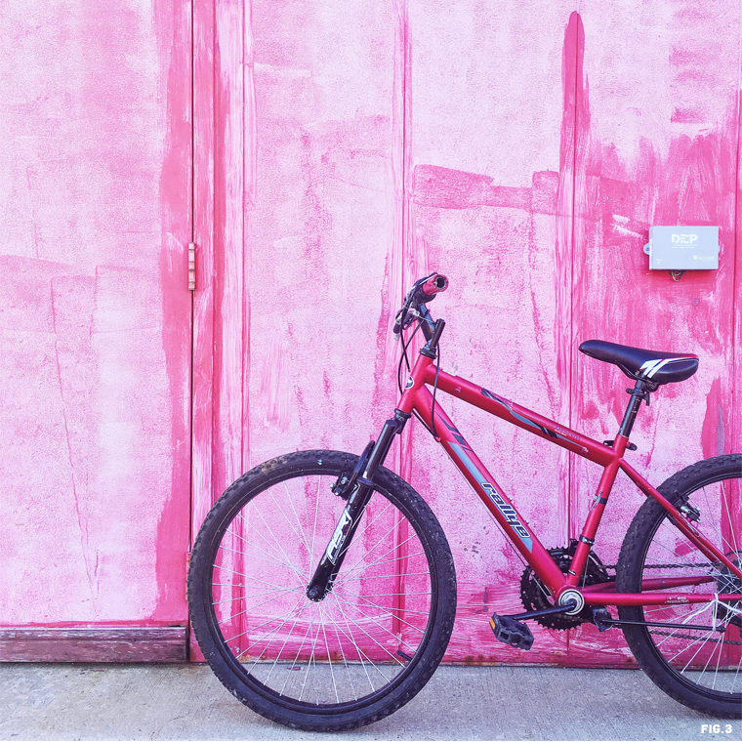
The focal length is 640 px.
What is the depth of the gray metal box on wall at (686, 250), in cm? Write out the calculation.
Edges: (644, 247), (719, 247)
Real size ≈ 30.6 cm
Size in the image = 719 − 644 = 75 px
Depth = focal length × real size / size in the image = 640 × 30.6 / 75 = 261.1 cm
